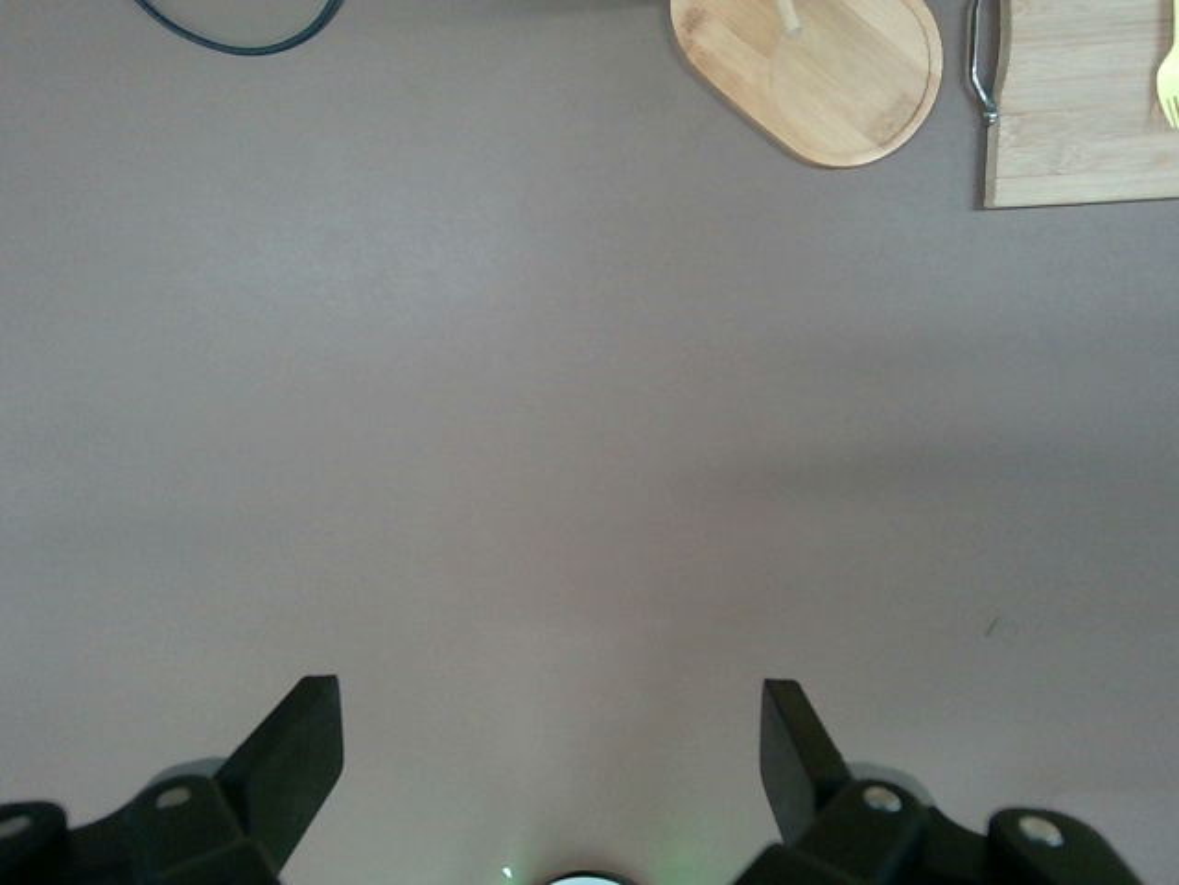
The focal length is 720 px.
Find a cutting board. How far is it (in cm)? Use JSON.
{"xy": [840, 91], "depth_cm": 53.9}
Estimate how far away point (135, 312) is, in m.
0.606
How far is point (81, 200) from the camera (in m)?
0.588
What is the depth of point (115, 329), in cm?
60.9
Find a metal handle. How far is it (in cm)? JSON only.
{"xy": [977, 28], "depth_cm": 53.2}
